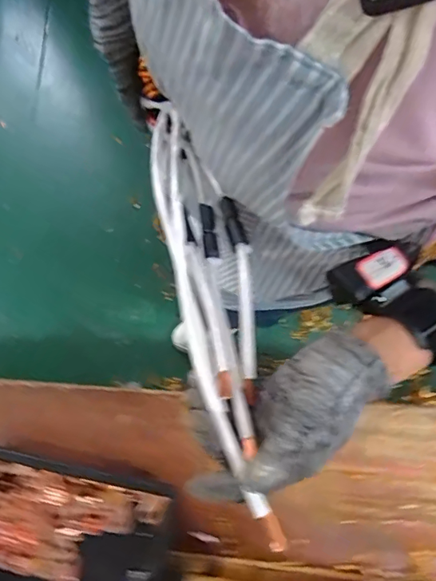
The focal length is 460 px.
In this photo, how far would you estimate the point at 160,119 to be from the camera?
452 millimetres

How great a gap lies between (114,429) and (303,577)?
26.4 centimetres

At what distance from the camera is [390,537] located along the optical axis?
51.9cm

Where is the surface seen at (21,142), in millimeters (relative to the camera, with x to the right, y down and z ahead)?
(-594, -447, 1387)

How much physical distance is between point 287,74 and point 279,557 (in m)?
0.498

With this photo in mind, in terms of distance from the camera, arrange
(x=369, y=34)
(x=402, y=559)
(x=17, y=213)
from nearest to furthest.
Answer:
1. (x=369, y=34)
2. (x=402, y=559)
3. (x=17, y=213)

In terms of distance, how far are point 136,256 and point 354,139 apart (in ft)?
3.944

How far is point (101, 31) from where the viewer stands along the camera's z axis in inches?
16.86

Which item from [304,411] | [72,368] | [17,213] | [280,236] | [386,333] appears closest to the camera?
[304,411]

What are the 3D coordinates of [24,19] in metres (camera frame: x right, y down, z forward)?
(-0.592, -0.828, 1.404)

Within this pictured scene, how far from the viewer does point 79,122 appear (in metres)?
1.474

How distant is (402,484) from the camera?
0.536 meters

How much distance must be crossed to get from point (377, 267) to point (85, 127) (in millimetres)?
1365

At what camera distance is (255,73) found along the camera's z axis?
0.706ft

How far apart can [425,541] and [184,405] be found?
0.310m

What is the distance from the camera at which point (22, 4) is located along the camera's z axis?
1.407 meters

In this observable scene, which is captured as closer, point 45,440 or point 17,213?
point 45,440

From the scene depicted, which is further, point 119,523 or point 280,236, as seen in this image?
point 119,523

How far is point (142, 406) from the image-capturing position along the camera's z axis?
551 mm

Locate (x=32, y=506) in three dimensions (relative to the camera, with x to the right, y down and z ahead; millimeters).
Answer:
(-206, 240, 511)

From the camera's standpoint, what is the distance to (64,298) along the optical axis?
1416 millimetres

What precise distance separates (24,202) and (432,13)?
142.4 cm

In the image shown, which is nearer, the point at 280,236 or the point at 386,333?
the point at 386,333
